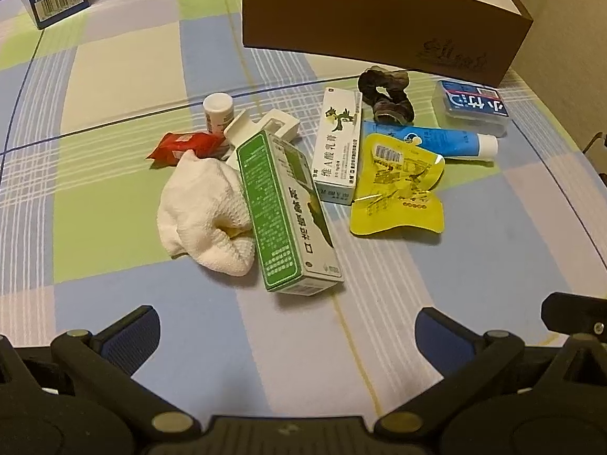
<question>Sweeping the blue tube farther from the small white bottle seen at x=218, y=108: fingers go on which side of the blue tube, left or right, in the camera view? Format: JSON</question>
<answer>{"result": "left"}</answer>
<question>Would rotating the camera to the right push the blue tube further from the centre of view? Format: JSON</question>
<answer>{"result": "no"}</answer>
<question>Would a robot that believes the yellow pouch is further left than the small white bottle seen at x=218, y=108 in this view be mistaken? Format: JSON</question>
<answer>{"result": "yes"}</answer>
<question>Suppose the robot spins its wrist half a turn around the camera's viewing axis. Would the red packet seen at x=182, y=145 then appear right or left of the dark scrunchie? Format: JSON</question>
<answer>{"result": "right"}</answer>
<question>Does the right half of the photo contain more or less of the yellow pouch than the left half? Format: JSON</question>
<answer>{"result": "more"}</answer>
